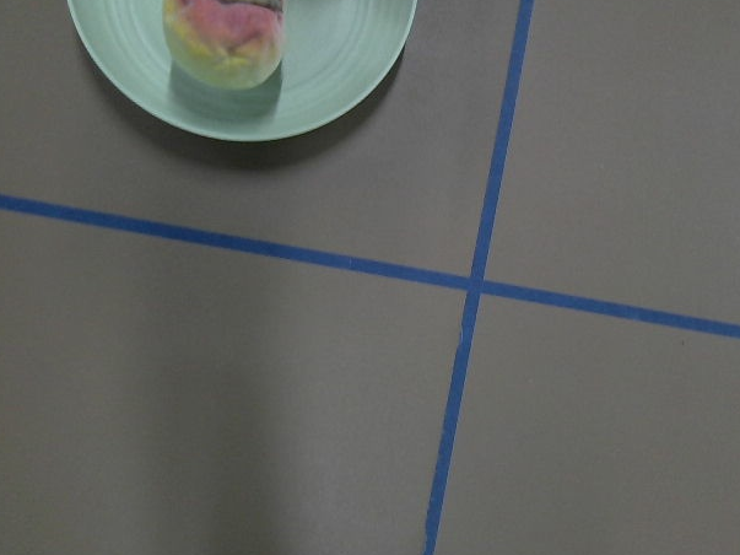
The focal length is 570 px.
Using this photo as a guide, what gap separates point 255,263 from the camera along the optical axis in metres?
0.401

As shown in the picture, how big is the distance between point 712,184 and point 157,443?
0.451m

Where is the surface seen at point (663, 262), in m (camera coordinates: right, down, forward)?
(0.222, -0.012, 0.425)

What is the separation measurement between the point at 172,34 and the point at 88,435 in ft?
0.886

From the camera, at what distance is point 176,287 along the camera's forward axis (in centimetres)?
39.7

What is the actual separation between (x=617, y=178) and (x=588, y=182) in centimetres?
2.3

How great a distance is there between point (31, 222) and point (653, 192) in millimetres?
447

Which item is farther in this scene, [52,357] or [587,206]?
[587,206]

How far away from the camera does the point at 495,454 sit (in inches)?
16.44

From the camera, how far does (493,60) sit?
0.412 m

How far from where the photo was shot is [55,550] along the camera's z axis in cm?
39.3

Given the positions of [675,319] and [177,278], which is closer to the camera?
[177,278]

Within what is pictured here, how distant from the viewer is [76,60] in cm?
38.9

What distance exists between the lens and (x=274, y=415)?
0.404 metres

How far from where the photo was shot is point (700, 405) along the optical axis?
0.430 m

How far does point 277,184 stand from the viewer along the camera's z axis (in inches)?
15.81

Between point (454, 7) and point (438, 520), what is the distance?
0.374 meters

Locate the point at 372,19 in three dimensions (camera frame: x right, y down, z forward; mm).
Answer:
(2, -179, 392)

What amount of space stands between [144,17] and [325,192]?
0.169 metres

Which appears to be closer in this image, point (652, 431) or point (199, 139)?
point (199, 139)

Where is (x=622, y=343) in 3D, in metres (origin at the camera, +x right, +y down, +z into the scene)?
(0.190, 0.049, 0.424)
